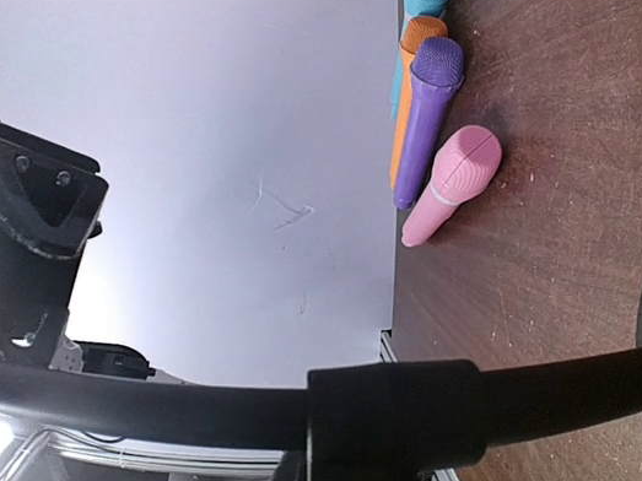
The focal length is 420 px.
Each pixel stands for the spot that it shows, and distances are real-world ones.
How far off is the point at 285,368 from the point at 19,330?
0.608m

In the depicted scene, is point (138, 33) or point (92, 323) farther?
point (92, 323)

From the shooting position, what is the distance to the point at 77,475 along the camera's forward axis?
29.48 inches

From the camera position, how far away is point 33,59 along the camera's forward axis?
0.588 m

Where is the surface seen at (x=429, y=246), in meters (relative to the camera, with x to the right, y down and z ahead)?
(0.123, 0.006, 0.465)

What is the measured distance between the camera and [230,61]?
2.020 ft

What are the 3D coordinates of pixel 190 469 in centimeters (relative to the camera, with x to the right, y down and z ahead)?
(-27.5, 47.6, 75.2)

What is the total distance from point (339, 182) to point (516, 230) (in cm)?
41.8

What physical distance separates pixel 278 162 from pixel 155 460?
0.663m

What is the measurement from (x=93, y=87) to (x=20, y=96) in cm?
16.8

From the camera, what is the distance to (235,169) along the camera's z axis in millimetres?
652

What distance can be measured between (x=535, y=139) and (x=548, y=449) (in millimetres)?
197

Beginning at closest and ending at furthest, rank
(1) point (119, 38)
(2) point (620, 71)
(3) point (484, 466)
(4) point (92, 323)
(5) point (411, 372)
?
(5) point (411, 372)
(2) point (620, 71)
(3) point (484, 466)
(1) point (119, 38)
(4) point (92, 323)

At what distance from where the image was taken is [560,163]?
0.210 meters

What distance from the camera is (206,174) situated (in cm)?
65.1

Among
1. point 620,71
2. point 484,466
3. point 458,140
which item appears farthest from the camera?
point 484,466

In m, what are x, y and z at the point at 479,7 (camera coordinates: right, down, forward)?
(0.131, -0.195, 0.294)

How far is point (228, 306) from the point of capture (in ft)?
2.293

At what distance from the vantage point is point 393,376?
0.235 ft

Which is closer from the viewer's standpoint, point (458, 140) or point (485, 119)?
point (458, 140)

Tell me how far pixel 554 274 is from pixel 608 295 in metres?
0.050

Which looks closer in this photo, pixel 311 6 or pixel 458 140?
pixel 458 140

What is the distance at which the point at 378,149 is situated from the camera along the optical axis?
0.652 metres
